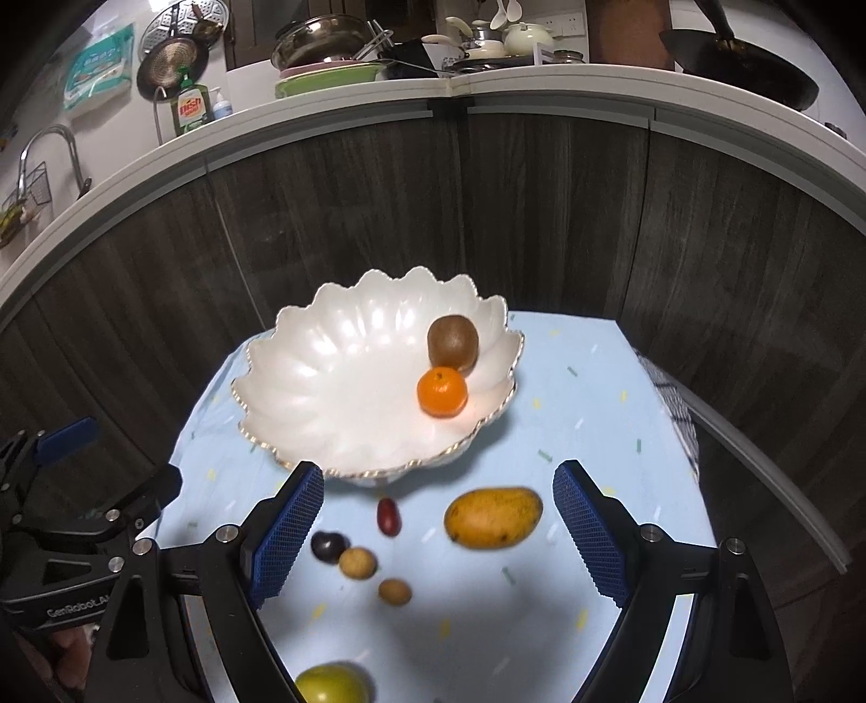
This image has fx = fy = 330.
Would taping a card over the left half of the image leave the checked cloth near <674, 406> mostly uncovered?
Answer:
Yes
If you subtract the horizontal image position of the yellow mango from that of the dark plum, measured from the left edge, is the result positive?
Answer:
No
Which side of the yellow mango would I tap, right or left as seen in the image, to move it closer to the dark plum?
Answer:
Right
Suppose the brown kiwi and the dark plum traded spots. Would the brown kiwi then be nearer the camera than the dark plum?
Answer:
Yes
